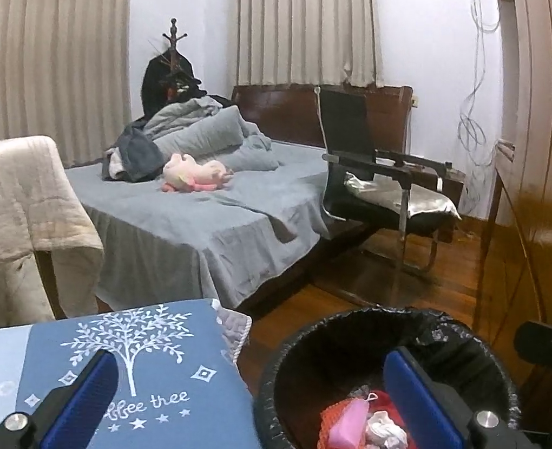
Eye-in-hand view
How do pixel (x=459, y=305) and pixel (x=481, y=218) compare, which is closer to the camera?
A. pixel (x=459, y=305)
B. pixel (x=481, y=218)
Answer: A.
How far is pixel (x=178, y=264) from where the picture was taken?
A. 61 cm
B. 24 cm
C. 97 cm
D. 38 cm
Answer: C.
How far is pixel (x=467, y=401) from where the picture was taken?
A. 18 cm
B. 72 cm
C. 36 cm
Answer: C.
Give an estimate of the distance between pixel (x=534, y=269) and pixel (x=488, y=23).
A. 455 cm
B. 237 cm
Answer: B.
